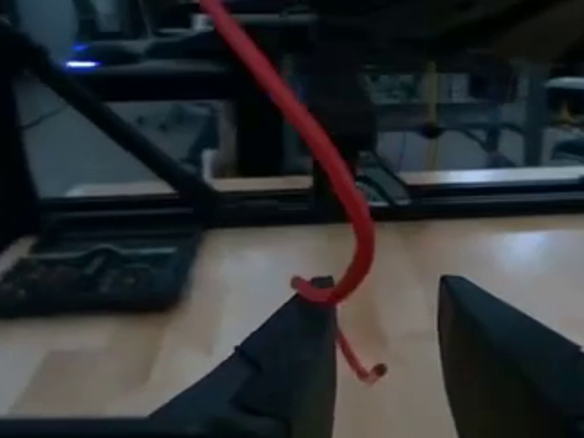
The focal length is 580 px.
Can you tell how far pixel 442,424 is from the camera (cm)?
35.9cm
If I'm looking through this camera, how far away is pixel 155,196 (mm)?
718mm
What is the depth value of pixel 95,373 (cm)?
42.9cm
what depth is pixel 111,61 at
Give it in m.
1.056m
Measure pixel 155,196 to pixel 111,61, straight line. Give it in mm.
453mm
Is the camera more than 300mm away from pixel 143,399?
yes
